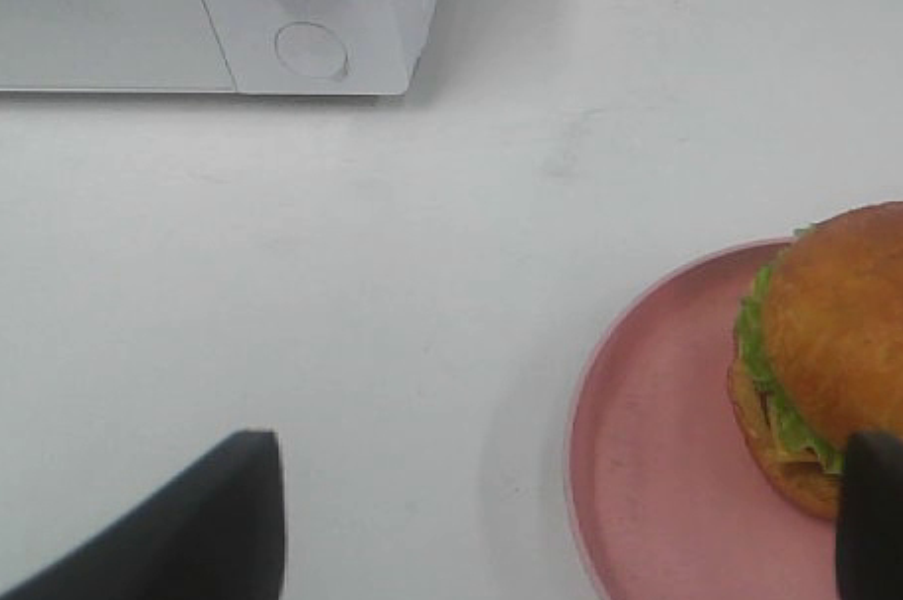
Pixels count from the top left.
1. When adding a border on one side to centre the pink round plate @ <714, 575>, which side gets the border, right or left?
right
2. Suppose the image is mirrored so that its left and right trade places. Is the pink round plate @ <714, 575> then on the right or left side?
left
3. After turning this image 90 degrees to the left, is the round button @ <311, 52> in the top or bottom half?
bottom
